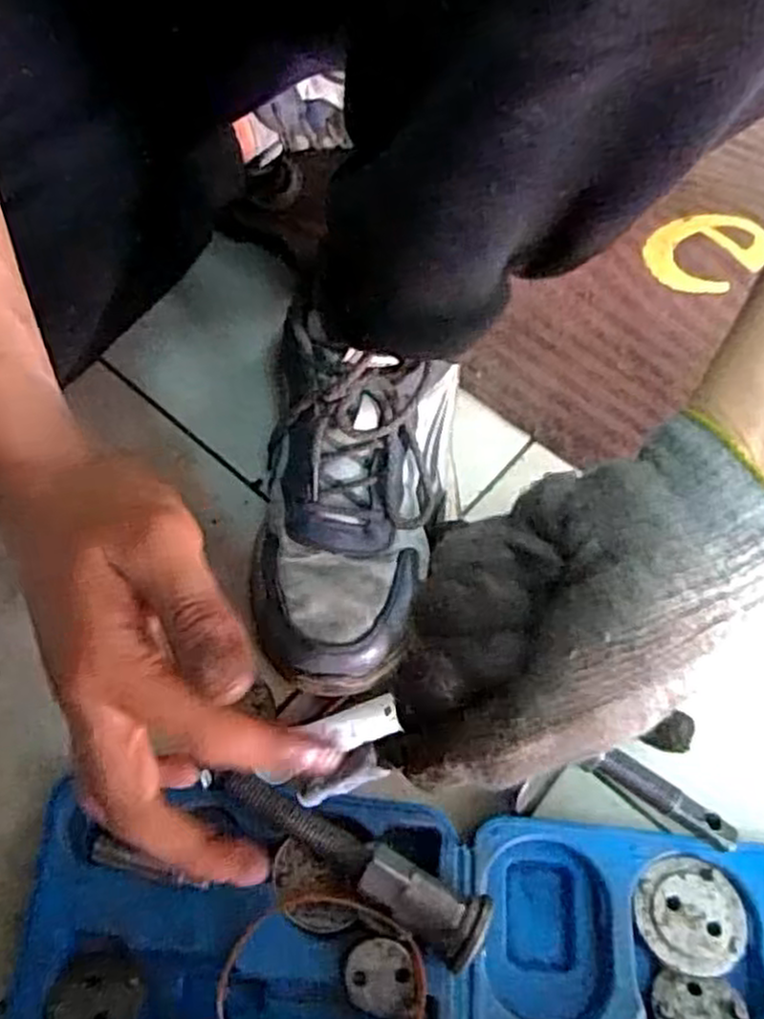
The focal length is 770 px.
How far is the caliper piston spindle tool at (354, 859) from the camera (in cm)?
34.1
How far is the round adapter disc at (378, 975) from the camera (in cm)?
33.4
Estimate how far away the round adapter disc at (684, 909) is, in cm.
35.8
